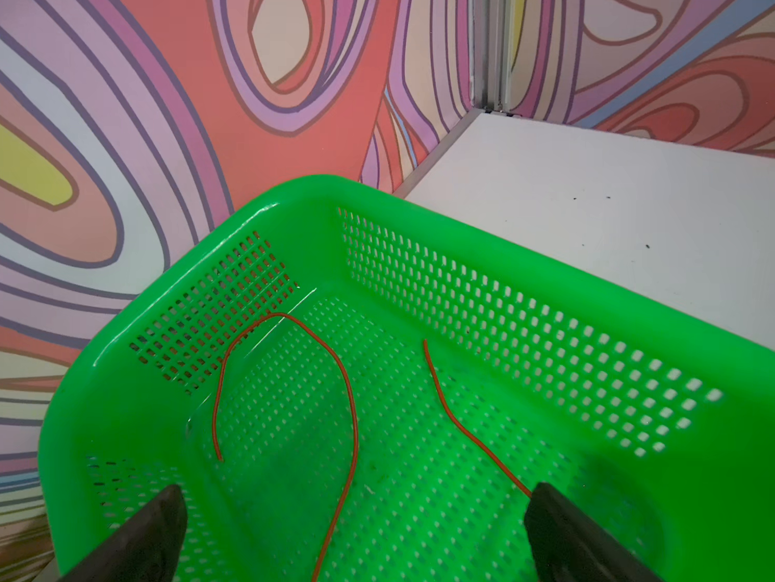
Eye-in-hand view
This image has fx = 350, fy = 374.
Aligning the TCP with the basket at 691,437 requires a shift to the right.
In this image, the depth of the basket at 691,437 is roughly 0.166 m.
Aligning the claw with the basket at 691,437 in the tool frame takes 0.161 m to the right and 0.038 m down.
